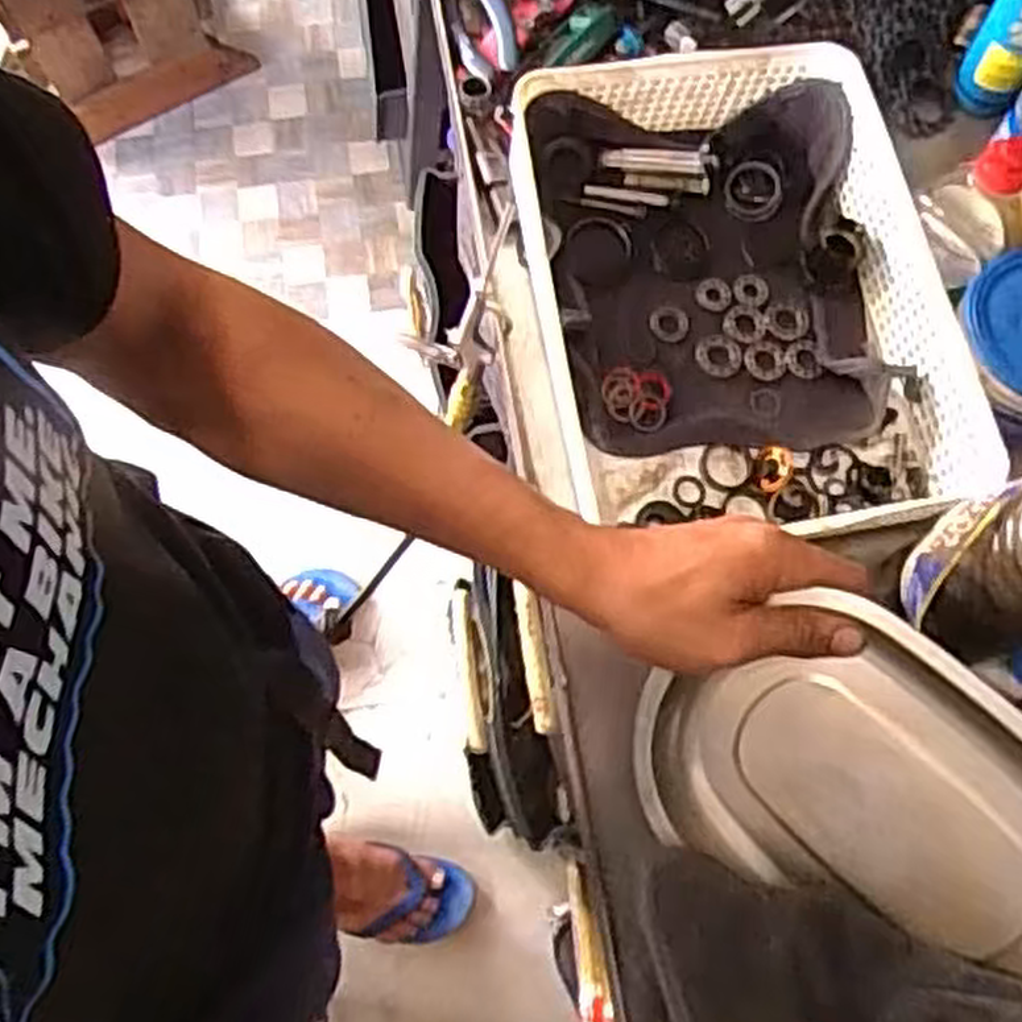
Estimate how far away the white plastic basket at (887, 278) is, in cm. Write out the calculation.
Endpoints: (518, 82), (1006, 481)
Real size ≈ 42.2 cm
Size in pixels = sqrt((1006 - 518)^2 + (481 - 82)^2) = 630 px
Focal length ≈ 1030 px
Distance = focal length * real size / size in pixels = 1030 * 42.2 / 630 = 69.0 cm
